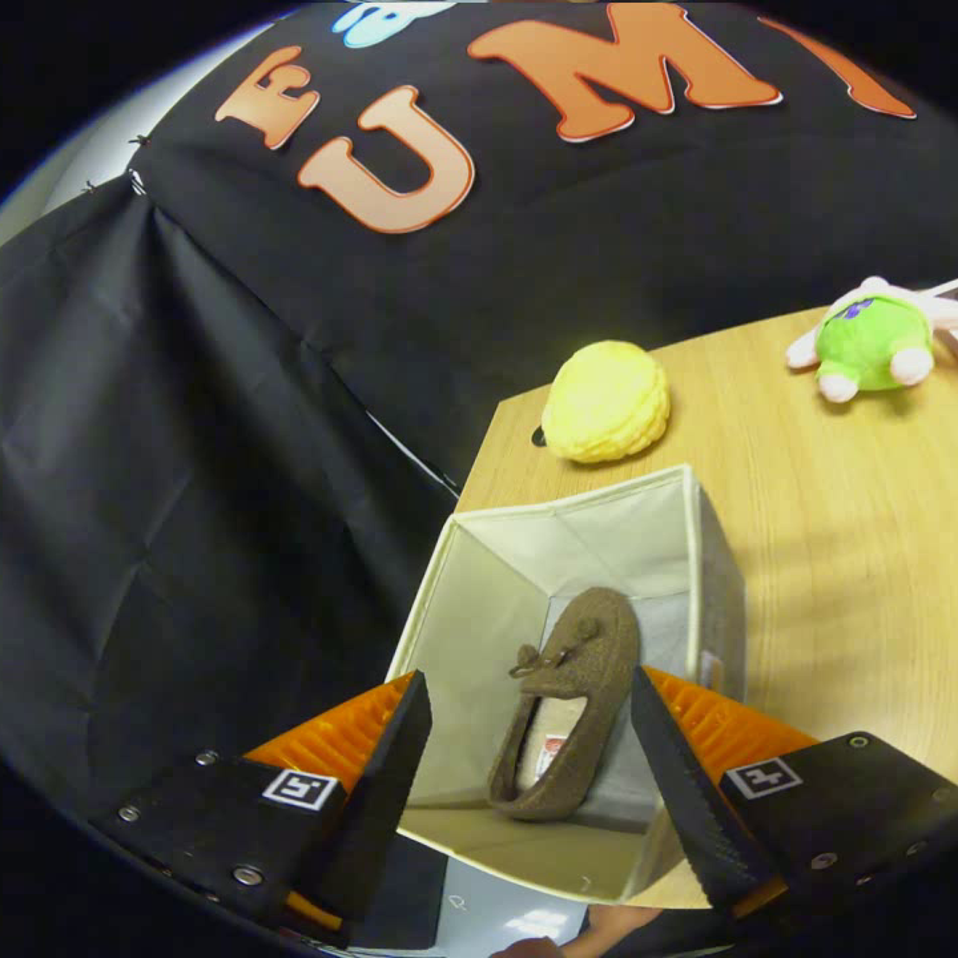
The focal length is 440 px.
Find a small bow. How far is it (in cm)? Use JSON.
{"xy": [587, 631], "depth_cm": 32.8}
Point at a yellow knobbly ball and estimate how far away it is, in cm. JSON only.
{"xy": [607, 399], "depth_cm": 44.7}
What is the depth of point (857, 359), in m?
0.301
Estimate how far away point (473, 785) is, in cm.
27.0
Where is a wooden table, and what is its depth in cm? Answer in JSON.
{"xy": [886, 532], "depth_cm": 26.8}
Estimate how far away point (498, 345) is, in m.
0.777
